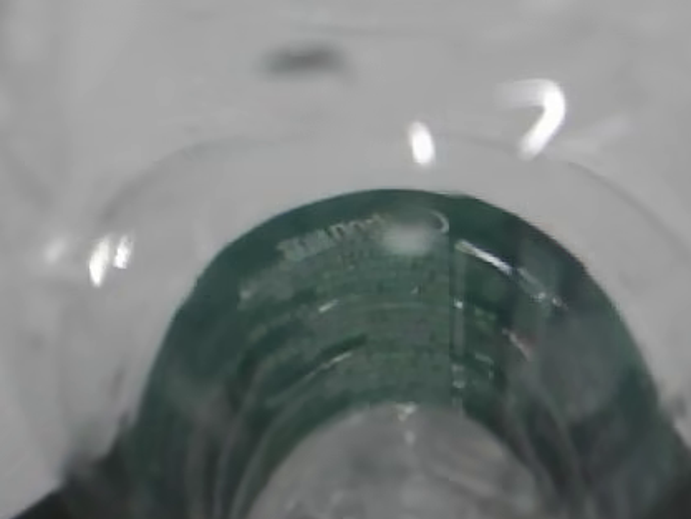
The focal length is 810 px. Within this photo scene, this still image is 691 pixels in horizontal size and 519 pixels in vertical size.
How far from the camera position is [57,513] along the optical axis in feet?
0.264

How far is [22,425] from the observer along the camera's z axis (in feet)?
0.640

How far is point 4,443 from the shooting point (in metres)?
0.192

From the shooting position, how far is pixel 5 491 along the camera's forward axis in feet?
0.599

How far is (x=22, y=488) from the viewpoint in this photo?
18.2cm
